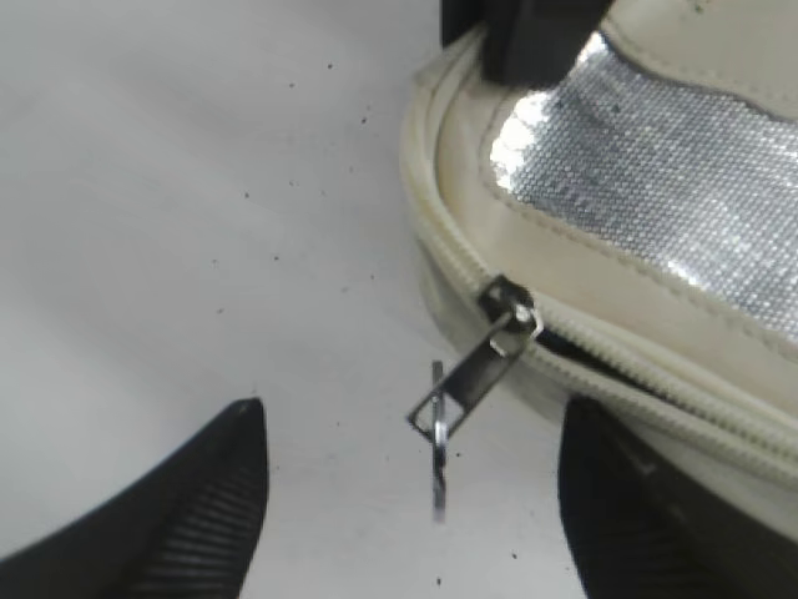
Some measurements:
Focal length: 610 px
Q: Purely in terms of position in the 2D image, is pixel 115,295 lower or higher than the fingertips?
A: higher
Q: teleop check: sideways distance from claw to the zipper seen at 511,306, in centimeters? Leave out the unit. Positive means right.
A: +1.7
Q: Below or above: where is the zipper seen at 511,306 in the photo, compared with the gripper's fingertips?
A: above
